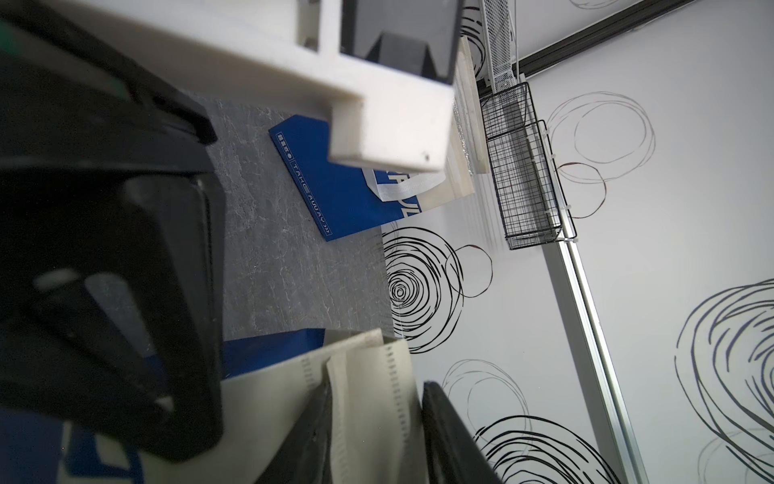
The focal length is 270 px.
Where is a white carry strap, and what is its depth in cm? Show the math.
Location: (391, 192)
Endpoints: (366, 184), (433, 187)
Apparent span = √((433 − 366)² + (187 − 184)²) = 67 px
Physical span ≈ 10.0 cm
Depth = focal length × physical span ÷ apparent span = 270 × 10.0 ÷ 67 = 40.3 cm
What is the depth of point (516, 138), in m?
0.637
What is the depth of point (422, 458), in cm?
9.1
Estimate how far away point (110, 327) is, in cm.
8.8
